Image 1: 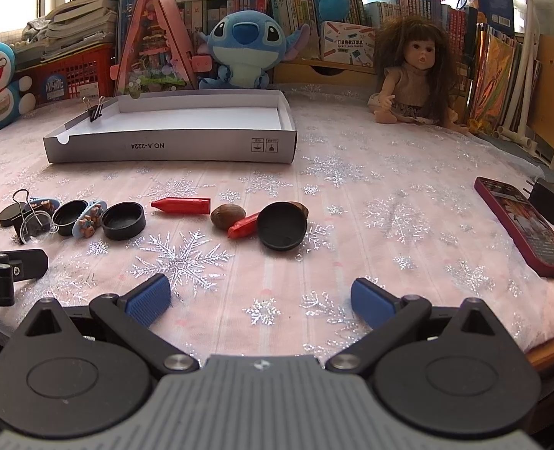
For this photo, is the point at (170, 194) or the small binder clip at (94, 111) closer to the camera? the point at (170, 194)
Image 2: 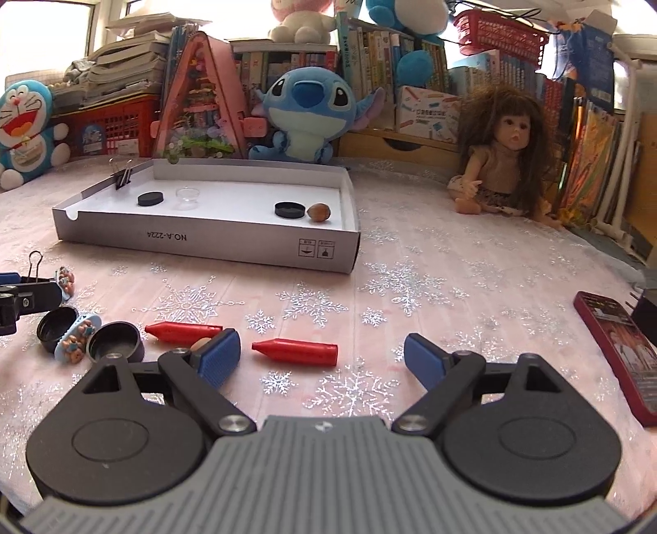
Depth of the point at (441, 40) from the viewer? 51.1 cm
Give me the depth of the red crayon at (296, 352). 15.1 cm
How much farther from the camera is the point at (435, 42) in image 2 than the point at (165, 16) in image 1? 12.3 cm
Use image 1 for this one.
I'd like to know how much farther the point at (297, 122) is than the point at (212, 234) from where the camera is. 21.5 cm
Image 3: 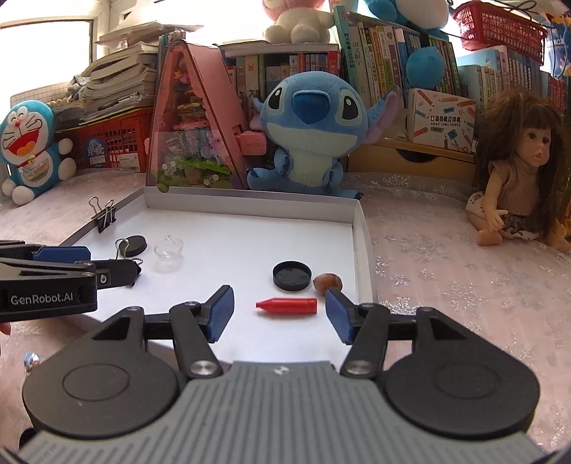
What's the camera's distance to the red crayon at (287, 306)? 19.0 cm
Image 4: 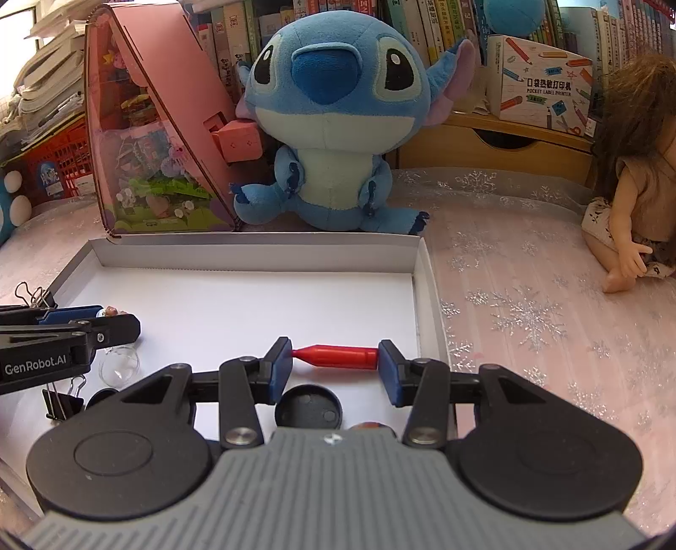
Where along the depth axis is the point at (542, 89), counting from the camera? 23.5 cm
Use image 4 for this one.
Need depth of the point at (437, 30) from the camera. 26.6 cm
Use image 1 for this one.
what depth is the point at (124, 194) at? 21.8 cm
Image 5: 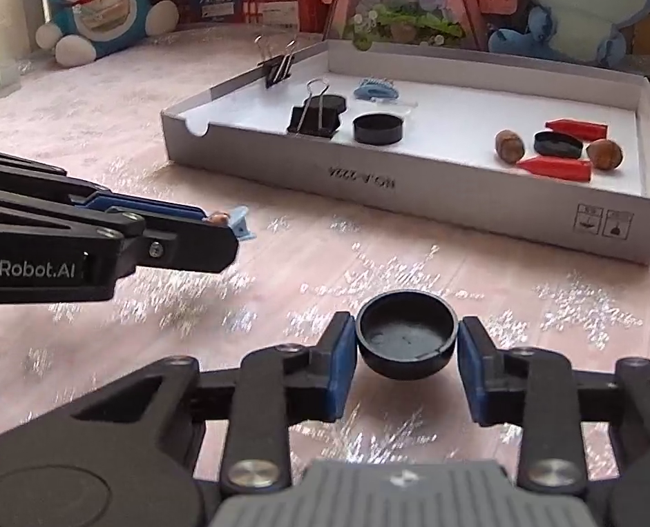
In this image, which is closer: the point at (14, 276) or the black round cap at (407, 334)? the point at (14, 276)
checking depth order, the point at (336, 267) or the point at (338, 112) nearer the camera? the point at (336, 267)
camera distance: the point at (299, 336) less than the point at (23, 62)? yes
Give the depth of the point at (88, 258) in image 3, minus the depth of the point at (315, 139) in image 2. -26.6 cm
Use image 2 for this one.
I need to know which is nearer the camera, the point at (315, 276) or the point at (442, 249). the point at (315, 276)
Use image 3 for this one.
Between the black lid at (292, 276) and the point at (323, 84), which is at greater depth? the point at (323, 84)
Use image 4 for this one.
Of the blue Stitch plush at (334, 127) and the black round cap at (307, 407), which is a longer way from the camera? the blue Stitch plush
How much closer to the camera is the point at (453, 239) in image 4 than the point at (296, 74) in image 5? 18.0 cm
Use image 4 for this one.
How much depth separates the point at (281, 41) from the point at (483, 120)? 8.8 cm
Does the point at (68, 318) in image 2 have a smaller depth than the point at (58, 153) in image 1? yes
